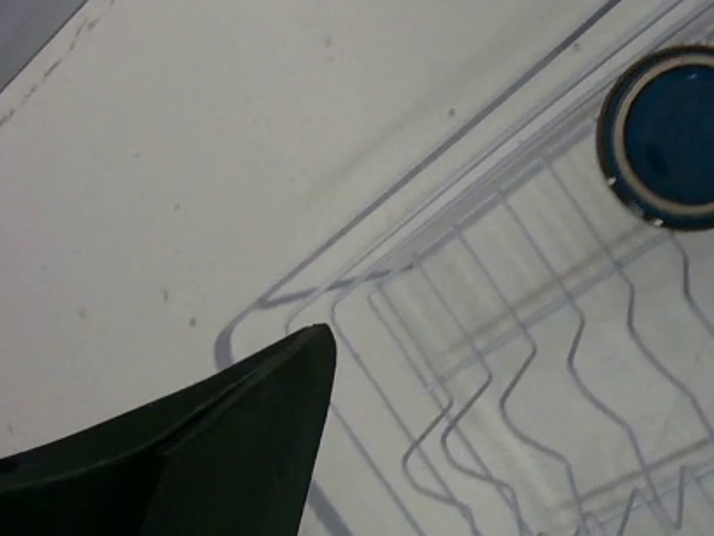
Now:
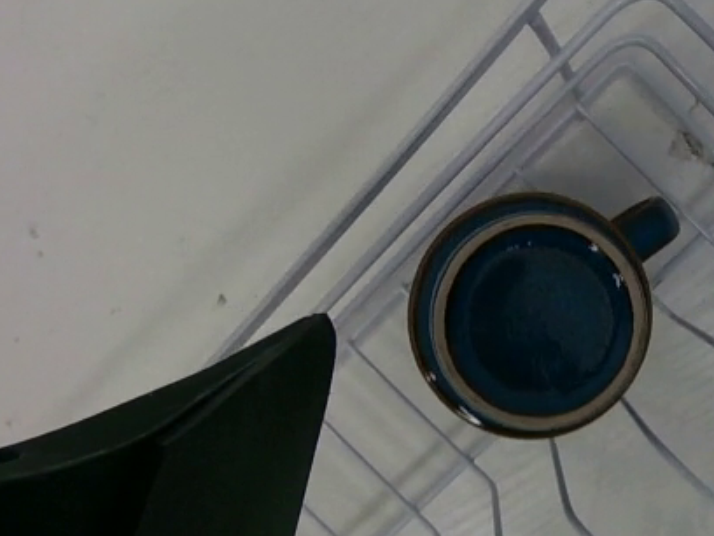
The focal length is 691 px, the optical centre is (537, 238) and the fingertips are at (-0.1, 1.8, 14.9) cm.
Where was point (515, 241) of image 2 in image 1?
[684, 73]
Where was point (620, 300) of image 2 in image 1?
out of view
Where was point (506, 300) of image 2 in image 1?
[670, 119]
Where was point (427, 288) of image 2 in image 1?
[613, 98]
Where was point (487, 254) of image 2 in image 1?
[661, 80]
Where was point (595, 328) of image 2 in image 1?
out of view
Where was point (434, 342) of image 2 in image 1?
[615, 143]
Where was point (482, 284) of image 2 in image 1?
[653, 105]
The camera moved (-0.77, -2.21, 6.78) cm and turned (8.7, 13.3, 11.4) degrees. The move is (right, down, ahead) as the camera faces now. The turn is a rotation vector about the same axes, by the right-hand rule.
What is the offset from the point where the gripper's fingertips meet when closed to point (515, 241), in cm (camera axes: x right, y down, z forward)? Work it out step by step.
Same point in image 1: (684, 73)
Lens distortion: small
Corrected for the turn = (684, 73) rotated by (-8.7, -13.3, -11.4) degrees = (497, 174)
Disparity in y = 174 - 241 = -67 px
Pixels from centre = 174 - 238 = -64 px
Depth = (focal length · move down - pixels from centre · move ahead) / disparity = (691 · (-2.21) - (-64) · 6.78) / (-67) = (-1527.11 - (-433.92)) / (-67) = -1093.19 / (-67) = 16.3 cm
Right of the camera = (x - centre x) · depth / focal length = (515 - 537) · 16.3 / 691 = -0.5 cm
Down from the camera = (y - centre y) · depth / focal length = (241 - 238) · 16.3 / 691 = 0.1 cm
Offset = (right, down, depth) - fingertips = (-0.5, 0.1, 16.3) - (-0.1, 1.8, 14.9) = (-0.4, -1.7, 1.4) cm
Is that point where the fingertips would close? no
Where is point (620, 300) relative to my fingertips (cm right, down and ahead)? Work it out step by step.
Same point in image 1: out of view, so can't triangulate
Estimated depth ≈ 16.5 cm
Right of the camera = (x - centre x) · depth / focal length = (620 - 537) · 16.5 / 691 = 2.0 cm
Down from the camera = (y - centre y) · depth / focal length = (300 - 238) · 16.5 / 691 = 1.5 cm
Offset = (right, down, depth) - fingertips = (2.0, 1.5, 16.5) - (-0.1, 1.8, 14.9) = (2.1, -0.3, 1.6) cm
Is that point where the fingertips would close? maybe
